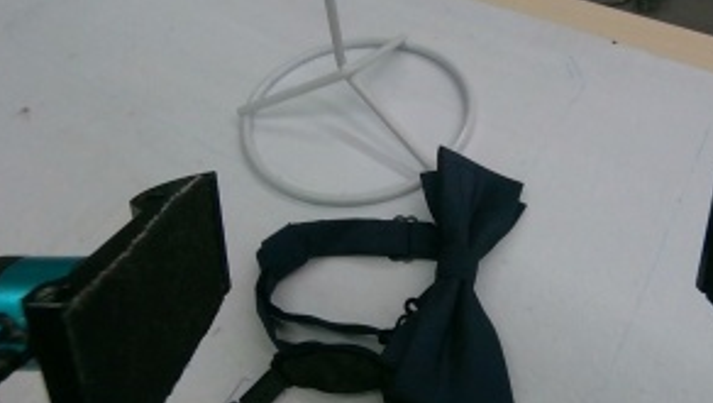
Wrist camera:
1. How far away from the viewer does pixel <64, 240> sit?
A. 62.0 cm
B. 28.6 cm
B.
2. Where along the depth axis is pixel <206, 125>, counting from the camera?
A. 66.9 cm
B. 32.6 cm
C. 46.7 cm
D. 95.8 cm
B.
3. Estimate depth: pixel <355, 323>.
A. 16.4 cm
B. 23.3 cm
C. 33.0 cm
B.
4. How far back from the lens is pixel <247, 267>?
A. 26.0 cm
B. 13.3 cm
A.
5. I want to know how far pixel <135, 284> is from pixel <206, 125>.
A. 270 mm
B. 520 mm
A.
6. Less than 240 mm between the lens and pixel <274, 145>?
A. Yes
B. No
B.
